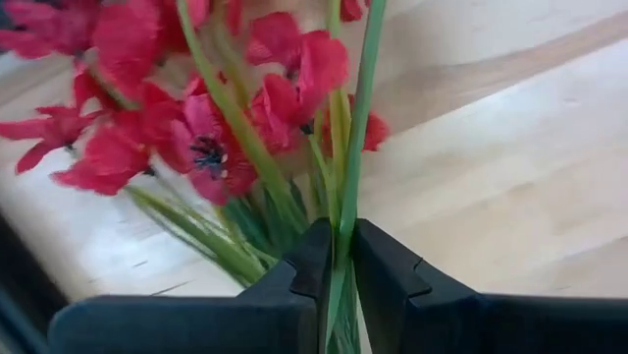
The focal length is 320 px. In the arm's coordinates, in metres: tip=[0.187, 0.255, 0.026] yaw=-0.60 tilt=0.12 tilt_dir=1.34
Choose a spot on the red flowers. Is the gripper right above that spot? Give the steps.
Red flowers: at (212, 128)
Going straight down, the gripper lands at: (341, 201)
Gap right in the image ≈ -0.047 m
Gap up in the image ≈ 0.035 m
Image right, in the arm's axes = (cos(yaw), sin(yaw)) = (cos(-0.60), sin(-0.60)) = (0.825, -0.565)
Image up, in the arm's axes = (-sin(yaw), cos(yaw)) = (0.565, 0.825)
Move = gap right · image right + gap up · image up = -0.047 · (0.825, -0.565) + 0.035 · (0.565, 0.825) = (-0.019, 0.055) m
Goal = tip + move = (0.187, 0.255) + (-0.019, 0.055) = (0.168, 0.310) m
Distance to move = √((-0.019)² + 0.055²) = 0.058 m
Lined up (within 0.02 m)? 0.058 ≥ 0.02, so no
